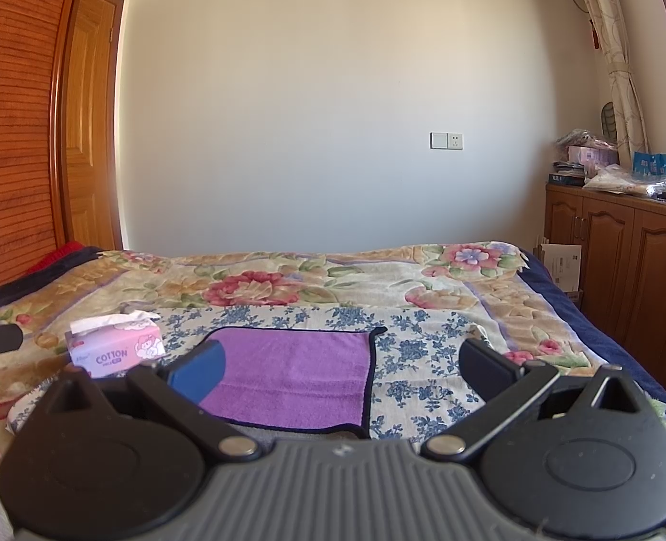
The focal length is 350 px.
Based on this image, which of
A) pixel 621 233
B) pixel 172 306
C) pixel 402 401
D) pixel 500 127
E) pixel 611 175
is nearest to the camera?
pixel 402 401

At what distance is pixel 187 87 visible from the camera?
1715mm

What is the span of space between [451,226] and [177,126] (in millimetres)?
1647

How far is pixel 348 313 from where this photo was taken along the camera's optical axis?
678 millimetres

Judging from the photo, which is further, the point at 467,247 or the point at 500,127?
the point at 500,127

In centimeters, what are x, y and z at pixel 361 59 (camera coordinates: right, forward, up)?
(14.3, 160.3, 109.3)

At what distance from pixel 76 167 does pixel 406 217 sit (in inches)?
72.34

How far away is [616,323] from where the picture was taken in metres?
1.06

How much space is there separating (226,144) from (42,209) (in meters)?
1.13

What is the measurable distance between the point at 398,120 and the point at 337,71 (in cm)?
40.8

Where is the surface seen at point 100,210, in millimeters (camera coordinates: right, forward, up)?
(-1381, 1752, 342)

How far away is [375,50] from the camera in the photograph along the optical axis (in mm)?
1581

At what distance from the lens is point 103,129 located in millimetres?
1681

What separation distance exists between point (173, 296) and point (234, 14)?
5.516 feet

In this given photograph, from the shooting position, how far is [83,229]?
1609mm

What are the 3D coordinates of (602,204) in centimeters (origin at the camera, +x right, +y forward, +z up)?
(112.5, 115.0, 26.8)

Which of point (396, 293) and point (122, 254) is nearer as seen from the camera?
point (396, 293)

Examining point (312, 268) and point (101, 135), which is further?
point (101, 135)

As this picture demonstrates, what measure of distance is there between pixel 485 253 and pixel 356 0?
4.977 ft

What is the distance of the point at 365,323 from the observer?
0.65 m

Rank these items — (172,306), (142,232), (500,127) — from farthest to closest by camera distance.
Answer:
1. (142,232)
2. (500,127)
3. (172,306)

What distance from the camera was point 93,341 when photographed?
16.81 inches

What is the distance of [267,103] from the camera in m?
1.71
